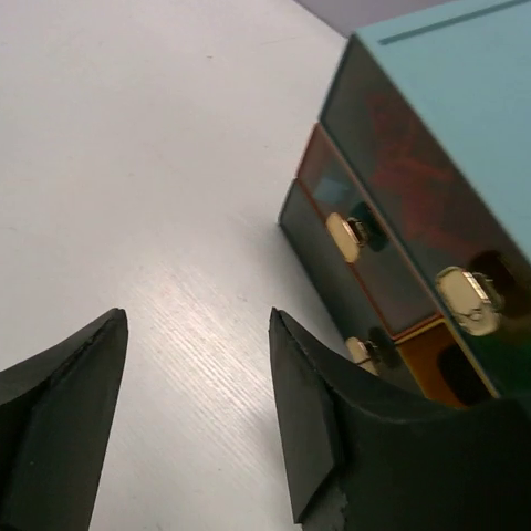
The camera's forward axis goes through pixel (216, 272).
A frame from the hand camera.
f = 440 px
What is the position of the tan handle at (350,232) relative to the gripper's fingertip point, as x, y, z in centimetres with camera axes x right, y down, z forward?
(10.4, -4.5, 16.5)
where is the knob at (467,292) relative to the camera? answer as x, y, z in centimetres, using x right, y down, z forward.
(13.2, 1.1, 22.6)
